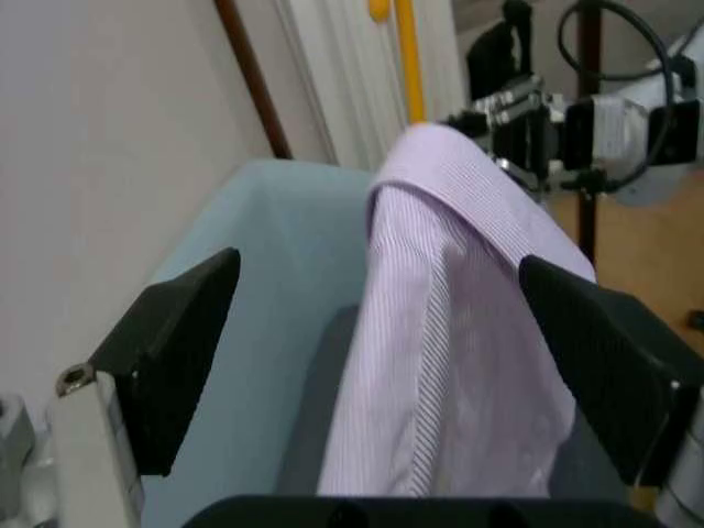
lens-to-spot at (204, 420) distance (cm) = 64.0
